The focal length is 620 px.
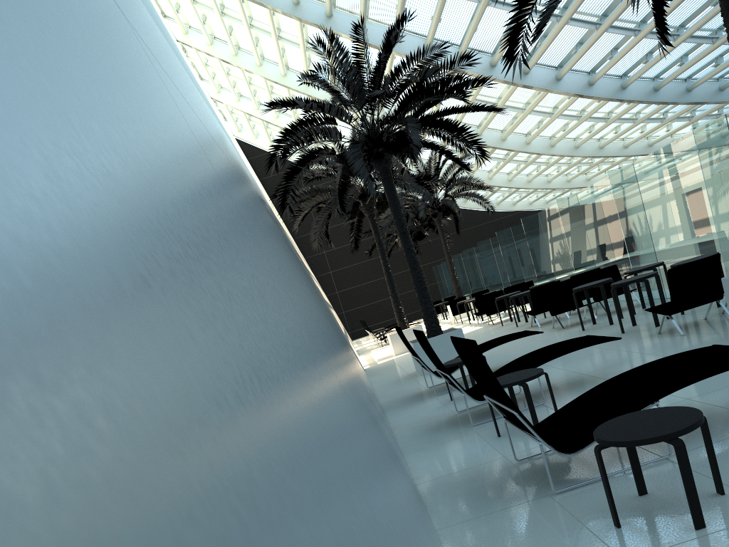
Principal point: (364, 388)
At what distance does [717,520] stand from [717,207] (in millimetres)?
7505

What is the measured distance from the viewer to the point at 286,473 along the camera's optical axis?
2.83 ft

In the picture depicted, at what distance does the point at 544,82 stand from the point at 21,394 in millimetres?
20128

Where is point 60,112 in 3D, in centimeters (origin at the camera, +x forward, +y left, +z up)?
(77, 38, 34)

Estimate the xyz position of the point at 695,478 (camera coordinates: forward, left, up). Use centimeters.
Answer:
(373, -199, -54)

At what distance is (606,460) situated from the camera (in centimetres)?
448

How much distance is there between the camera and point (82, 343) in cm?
46

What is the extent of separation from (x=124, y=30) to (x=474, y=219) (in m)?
35.9

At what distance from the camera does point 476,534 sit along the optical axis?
154 inches

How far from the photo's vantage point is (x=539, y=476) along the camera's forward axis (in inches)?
181

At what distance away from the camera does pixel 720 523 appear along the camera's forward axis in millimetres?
3123

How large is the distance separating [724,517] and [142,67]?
3341mm

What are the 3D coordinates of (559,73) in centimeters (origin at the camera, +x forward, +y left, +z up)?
(1741, -546, 884)

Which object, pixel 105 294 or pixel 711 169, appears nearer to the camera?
pixel 105 294

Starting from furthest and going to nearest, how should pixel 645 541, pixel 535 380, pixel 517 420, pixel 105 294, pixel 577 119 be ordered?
pixel 577 119, pixel 535 380, pixel 517 420, pixel 645 541, pixel 105 294

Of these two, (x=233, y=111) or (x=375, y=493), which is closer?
(x=375, y=493)

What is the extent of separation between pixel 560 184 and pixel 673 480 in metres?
29.2

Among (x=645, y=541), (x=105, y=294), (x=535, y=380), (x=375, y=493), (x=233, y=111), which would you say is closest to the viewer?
(x=105, y=294)

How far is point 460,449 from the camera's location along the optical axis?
600 centimetres

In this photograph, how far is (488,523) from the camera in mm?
4028

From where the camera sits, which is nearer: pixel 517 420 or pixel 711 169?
pixel 517 420

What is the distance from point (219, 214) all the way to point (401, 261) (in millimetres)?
35441

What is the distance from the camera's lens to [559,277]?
17.3 metres
